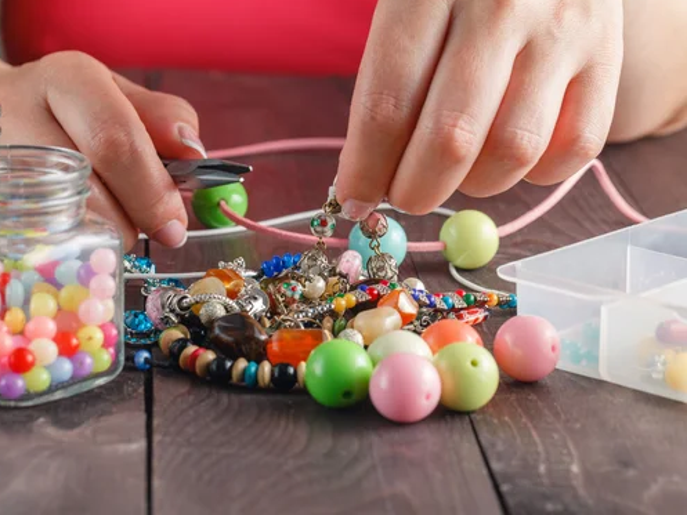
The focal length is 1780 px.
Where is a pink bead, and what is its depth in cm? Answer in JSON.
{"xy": [405, 387], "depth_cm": 48.6}
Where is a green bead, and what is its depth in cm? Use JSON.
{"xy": [337, 373], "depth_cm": 49.6}
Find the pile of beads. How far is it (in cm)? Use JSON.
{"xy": [24, 325], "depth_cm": 50.3}
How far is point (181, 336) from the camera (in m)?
0.54
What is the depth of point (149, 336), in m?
0.55
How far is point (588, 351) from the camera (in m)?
0.53
